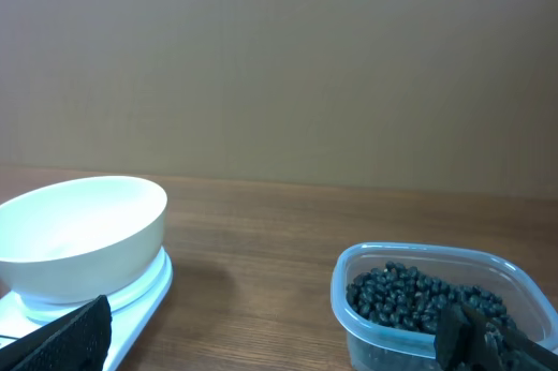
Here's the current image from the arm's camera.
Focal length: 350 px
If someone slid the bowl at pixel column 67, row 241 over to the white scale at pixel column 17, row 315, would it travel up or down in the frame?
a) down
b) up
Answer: a)
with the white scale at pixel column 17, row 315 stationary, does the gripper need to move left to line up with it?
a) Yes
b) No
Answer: a)
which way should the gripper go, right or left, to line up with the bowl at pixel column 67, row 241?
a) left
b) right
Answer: a)
